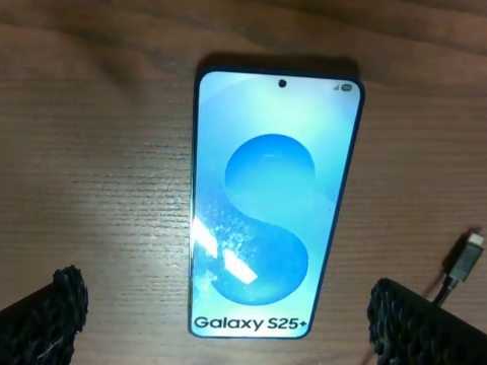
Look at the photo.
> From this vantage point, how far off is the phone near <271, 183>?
It's 160 mm away.
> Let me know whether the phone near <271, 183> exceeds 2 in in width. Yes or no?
Yes
